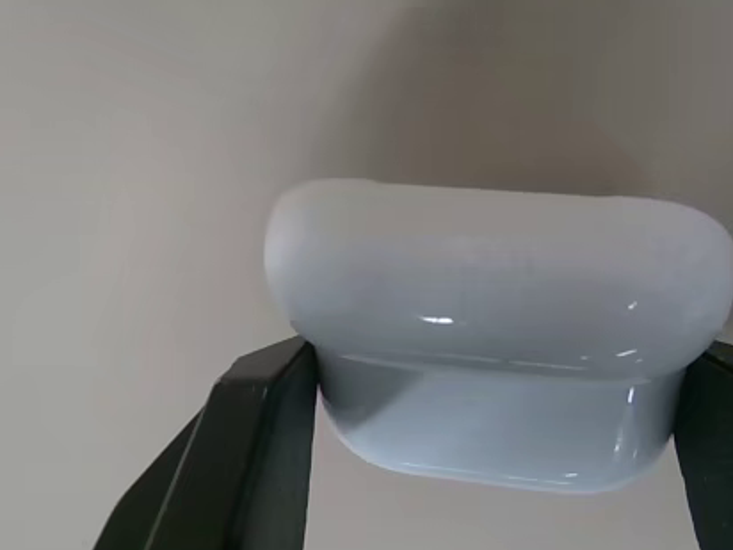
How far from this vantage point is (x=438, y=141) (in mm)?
100

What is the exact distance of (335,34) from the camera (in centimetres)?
10.0

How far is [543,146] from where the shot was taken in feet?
0.310

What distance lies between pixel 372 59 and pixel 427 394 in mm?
47

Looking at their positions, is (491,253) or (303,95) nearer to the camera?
(491,253)

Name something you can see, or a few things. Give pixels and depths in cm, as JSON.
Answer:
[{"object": "white case", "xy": [499, 333], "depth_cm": 7.9}]

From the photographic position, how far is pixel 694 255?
0.074m

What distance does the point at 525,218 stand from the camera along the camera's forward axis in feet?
0.265

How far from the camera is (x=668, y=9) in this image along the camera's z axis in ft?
0.277

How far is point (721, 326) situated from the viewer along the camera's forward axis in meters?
0.076

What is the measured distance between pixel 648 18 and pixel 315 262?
5.1 centimetres

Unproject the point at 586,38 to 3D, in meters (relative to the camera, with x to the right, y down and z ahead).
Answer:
(0.028, -0.030, 0.089)

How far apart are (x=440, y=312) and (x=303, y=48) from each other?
0.045 m

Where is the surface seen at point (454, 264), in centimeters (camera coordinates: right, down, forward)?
(1.0, -0.1, 8.0)

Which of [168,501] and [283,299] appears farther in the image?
[283,299]

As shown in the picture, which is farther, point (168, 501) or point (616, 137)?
point (616, 137)

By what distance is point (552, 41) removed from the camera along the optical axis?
90 millimetres
